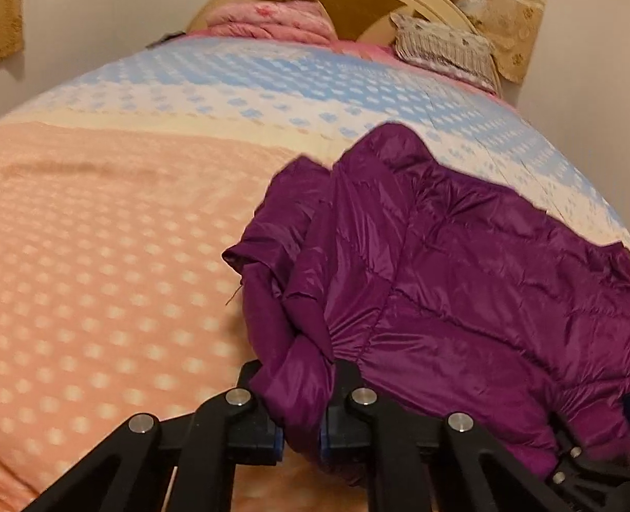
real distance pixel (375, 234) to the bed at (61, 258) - 9.4 inches
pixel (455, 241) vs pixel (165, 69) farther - Pixel (165, 69)
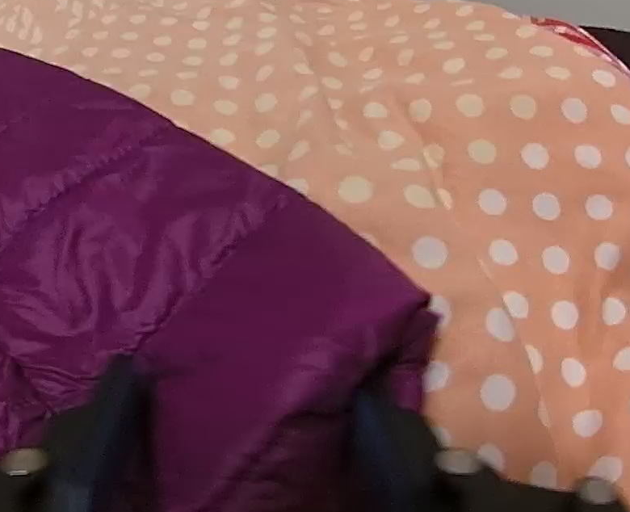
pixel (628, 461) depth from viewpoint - 4.9 inches
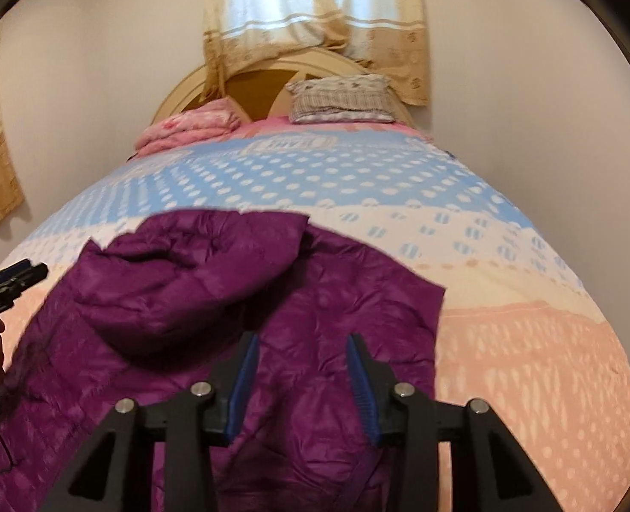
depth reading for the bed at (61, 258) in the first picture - 7.6 inches
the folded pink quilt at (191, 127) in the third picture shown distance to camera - 44.9 inches
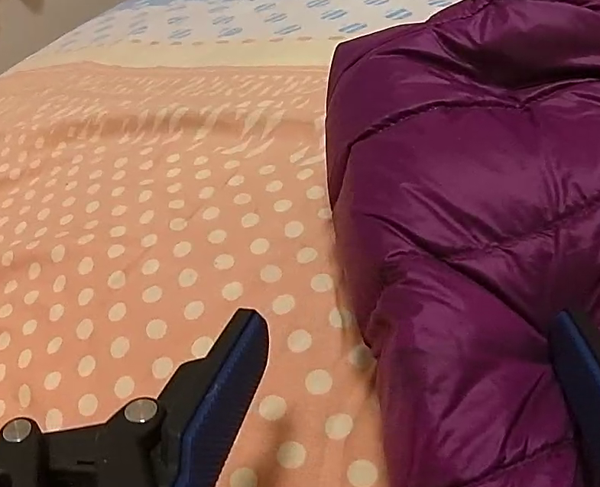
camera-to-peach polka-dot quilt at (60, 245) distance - 9.7 inches
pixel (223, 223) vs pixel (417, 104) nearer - Pixel (417, 104)
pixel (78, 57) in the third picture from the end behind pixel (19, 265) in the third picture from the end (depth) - 3.7 inches
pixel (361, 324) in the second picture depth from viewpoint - 4.5 inches
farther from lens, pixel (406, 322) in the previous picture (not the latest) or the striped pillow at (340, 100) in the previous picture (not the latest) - The striped pillow at (340, 100) in the previous picture (not the latest)
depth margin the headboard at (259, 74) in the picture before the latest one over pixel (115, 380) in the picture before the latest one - 46.5 inches
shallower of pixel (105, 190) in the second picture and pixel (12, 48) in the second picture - Pixel (105, 190) in the second picture
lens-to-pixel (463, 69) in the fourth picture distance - 6.1 inches
